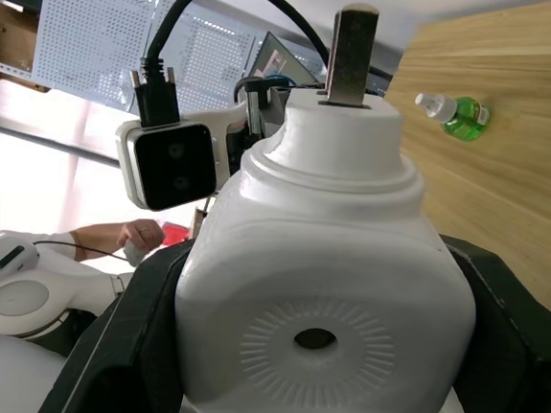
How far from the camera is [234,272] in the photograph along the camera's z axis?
0.063 metres

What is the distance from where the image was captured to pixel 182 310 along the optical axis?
0.068 meters

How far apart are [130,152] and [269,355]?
14.6 centimetres

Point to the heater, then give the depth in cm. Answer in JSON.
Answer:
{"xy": [320, 294], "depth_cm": 6.6}

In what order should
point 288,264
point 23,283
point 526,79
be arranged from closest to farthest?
point 288,264
point 23,283
point 526,79

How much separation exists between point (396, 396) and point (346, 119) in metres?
0.057

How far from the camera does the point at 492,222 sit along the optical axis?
0.365m

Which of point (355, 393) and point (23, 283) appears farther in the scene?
point (23, 283)

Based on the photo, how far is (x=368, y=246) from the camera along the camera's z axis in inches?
2.46

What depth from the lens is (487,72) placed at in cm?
44.1

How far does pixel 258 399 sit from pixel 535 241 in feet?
1.079

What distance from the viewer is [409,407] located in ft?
0.251

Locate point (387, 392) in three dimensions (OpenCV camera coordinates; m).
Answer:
(0.023, 0.038, 0.076)

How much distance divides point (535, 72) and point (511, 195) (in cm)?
13.3

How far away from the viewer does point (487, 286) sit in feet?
0.228

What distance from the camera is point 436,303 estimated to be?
0.064 m

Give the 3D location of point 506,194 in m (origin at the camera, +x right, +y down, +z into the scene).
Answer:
(0.226, -0.012, 0.361)

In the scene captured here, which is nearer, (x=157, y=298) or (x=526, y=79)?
(x=157, y=298)
